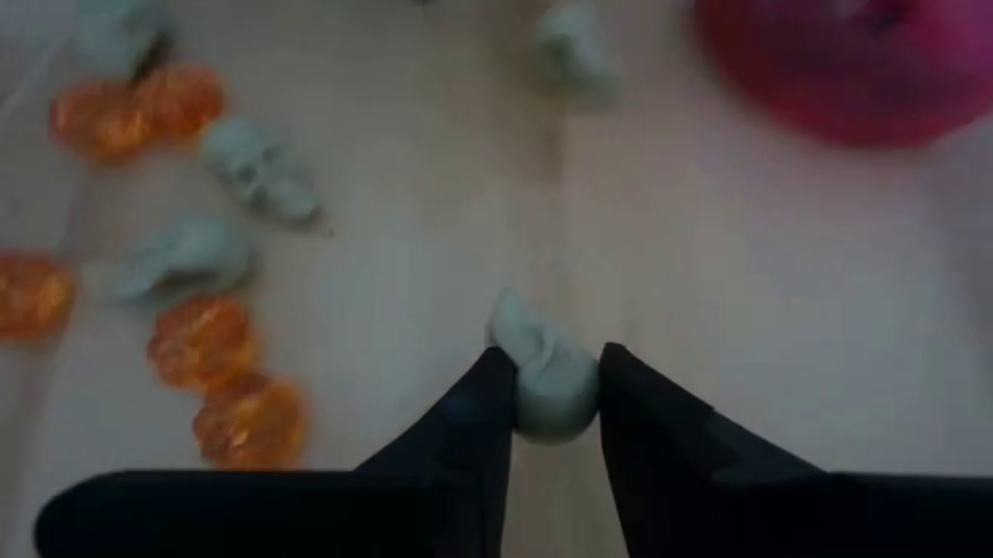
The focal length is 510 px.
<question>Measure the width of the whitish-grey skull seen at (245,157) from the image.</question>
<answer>1.9 centimeters</answer>
